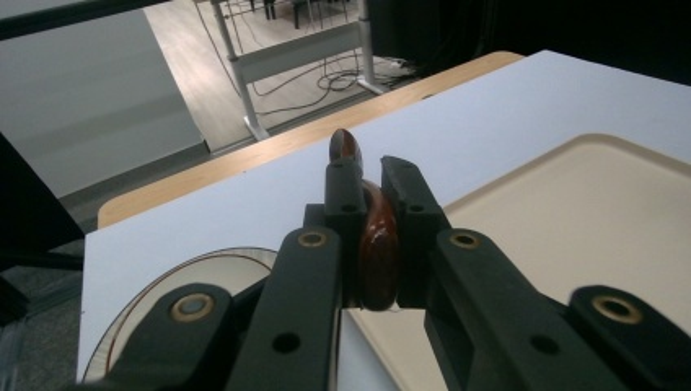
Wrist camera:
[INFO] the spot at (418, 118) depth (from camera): 20.9in
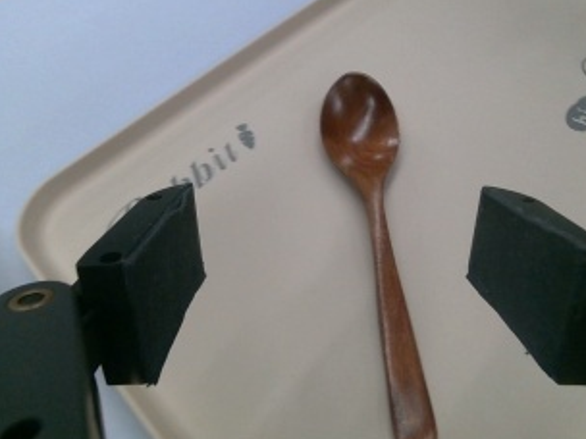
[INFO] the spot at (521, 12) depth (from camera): 10.9in
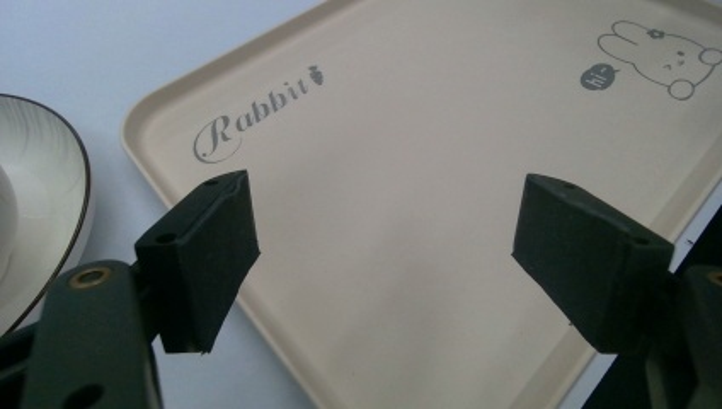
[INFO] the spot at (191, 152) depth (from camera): 8.6in
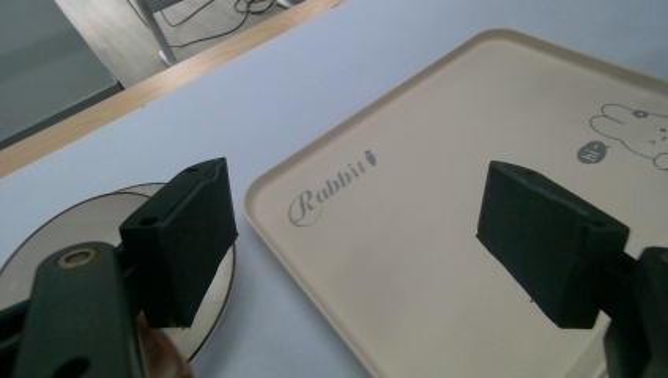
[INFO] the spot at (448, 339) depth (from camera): 8.6in
